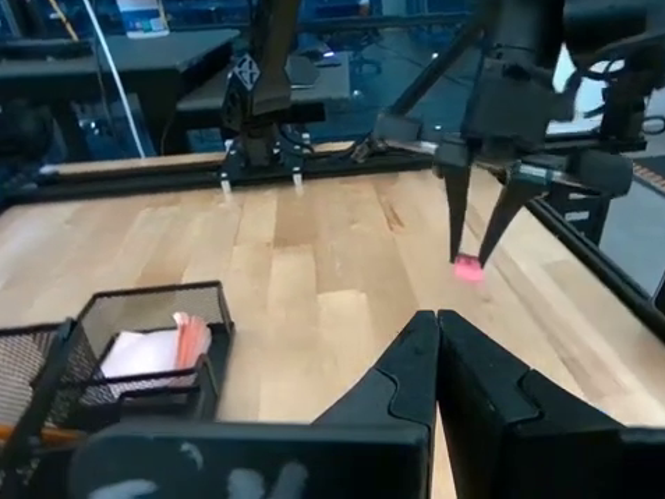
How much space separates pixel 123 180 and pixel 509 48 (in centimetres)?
63.1

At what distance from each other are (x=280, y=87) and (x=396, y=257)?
30.6 centimetres

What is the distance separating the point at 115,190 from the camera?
725mm

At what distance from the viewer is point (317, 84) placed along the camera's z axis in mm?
1088

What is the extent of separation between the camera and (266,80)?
61.4 centimetres

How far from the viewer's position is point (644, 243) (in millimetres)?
2003

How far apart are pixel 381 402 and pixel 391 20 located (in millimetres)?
3369

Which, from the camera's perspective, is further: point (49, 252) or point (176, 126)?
point (176, 126)

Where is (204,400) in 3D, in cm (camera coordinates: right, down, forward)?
(-8.3, 10.0, 30.5)

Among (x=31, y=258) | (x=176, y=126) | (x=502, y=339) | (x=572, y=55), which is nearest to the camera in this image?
(x=572, y=55)

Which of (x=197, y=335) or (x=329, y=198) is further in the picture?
(x=329, y=198)

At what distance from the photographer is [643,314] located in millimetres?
372

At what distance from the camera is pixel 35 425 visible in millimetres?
228

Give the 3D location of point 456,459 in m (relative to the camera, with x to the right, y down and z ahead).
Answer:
(0.023, 0.038, 0.080)

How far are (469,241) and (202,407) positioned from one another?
1.130 feet

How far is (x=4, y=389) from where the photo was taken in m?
0.262

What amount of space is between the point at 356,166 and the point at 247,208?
0.617ft

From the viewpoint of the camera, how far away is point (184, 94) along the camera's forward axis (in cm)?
104.6

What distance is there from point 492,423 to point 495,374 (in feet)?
0.037

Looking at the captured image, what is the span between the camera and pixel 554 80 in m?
0.312

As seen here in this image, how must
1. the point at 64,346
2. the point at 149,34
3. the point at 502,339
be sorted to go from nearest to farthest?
the point at 64,346 → the point at 502,339 → the point at 149,34

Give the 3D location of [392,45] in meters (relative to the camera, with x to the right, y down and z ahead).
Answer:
(0.416, -1.404, 3.083)

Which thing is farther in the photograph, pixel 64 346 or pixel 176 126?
pixel 176 126
